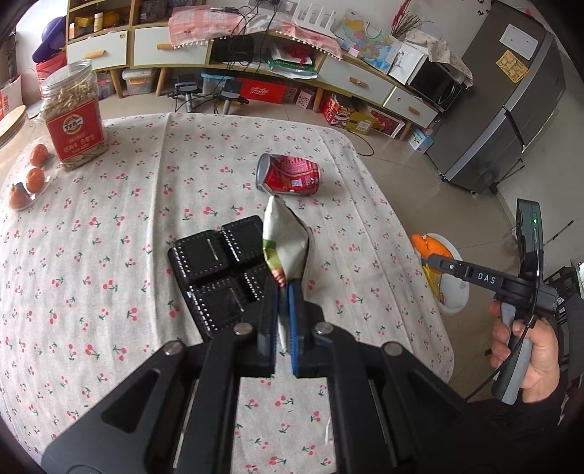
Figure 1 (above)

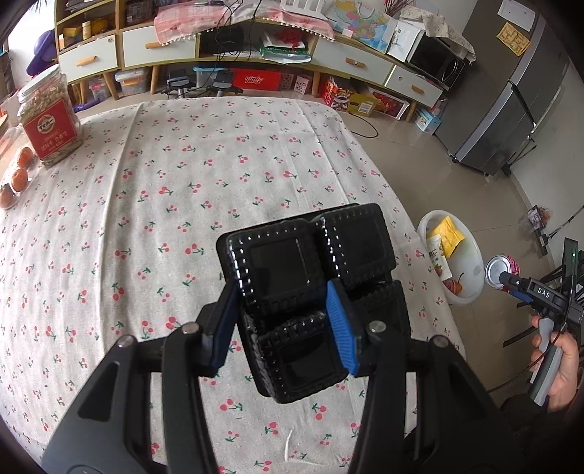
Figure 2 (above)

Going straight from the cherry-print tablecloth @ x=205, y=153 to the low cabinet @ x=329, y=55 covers 100.6 cm.
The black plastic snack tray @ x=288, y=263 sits 11.1 cm from the camera.
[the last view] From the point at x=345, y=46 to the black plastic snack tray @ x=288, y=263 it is 118.9 cm.
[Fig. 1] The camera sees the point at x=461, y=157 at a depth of 117.7 cm.
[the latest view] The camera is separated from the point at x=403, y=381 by 4.6 cm.
